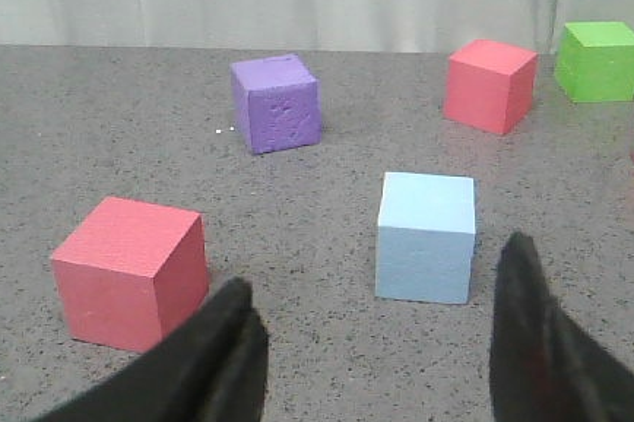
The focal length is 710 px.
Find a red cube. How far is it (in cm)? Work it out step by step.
Pixel: (130, 269)
Endpoints: (52, 261), (206, 289)
Apparent size = √((206 − 52)² + (289 − 261)²) = 157 px
Actual size ≈ 9.2 cm
Depth = focal length × actual size / apparent size = 710 × 9.2 / 157 = 41.6 cm
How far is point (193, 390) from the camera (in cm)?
8.5
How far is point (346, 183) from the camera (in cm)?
56.9
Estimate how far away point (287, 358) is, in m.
0.413
